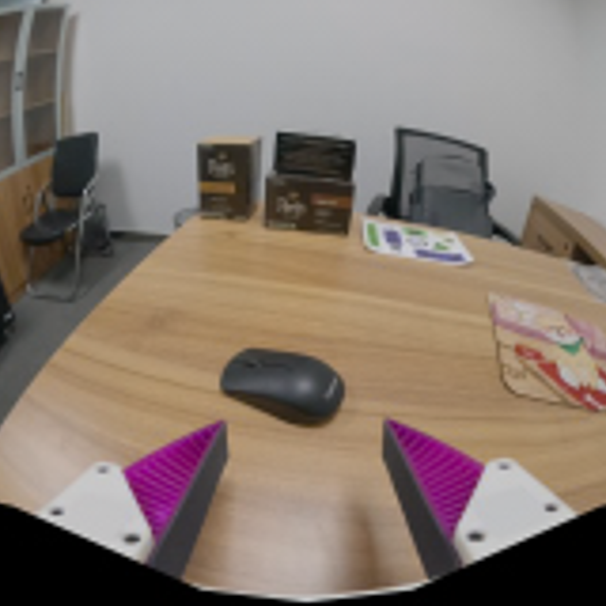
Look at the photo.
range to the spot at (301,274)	0.5 metres
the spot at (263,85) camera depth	1.4 metres
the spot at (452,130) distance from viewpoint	1.4 metres
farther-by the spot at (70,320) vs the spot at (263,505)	1.2 metres
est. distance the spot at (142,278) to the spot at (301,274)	0.2 metres
